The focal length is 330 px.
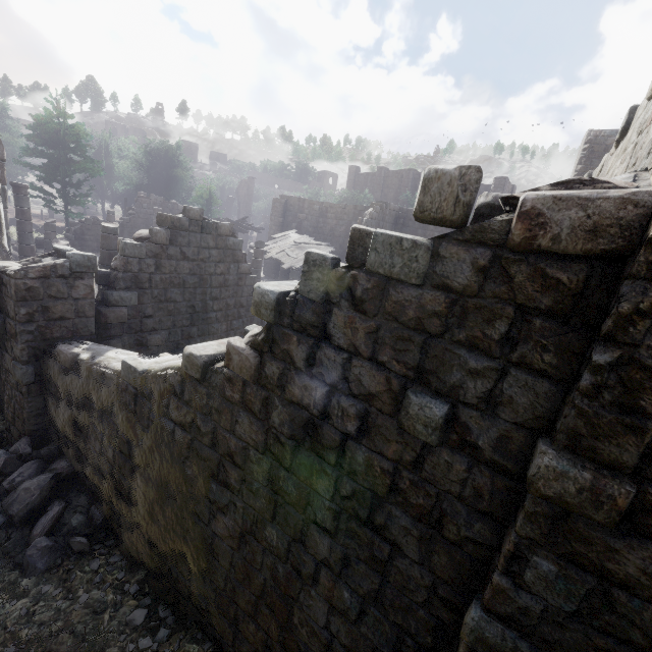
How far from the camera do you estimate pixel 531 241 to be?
2.13m

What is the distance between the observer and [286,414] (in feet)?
12.0

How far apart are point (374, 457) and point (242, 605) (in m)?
3.40

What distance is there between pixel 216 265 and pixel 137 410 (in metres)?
6.13

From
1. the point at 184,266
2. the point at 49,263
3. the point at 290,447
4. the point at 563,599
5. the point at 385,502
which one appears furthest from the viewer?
the point at 184,266

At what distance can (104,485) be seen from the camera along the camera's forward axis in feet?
19.5

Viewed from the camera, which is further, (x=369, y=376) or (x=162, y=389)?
(x=162, y=389)

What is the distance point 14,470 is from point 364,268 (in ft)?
27.7

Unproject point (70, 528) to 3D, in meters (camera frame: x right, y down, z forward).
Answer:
(-4.72, 3.74, 6.03)

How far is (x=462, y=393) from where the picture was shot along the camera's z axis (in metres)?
2.58

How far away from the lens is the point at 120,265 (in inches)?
320

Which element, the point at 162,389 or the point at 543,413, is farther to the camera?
the point at 162,389

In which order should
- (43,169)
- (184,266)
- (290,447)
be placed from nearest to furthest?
(290,447) → (184,266) → (43,169)

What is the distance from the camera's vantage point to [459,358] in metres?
2.55

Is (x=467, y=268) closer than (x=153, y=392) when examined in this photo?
Yes

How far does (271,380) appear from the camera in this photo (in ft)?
12.1

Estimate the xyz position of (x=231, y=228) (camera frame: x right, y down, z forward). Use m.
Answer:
(-3.03, -3.12, 10.47)

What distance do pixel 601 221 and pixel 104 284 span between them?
9.53 metres

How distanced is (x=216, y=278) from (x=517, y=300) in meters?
9.75

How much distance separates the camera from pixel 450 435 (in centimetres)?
268

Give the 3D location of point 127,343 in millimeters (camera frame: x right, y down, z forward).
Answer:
(-5285, 476, 8695)

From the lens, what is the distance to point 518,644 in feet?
7.55

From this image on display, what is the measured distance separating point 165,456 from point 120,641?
8.96 ft
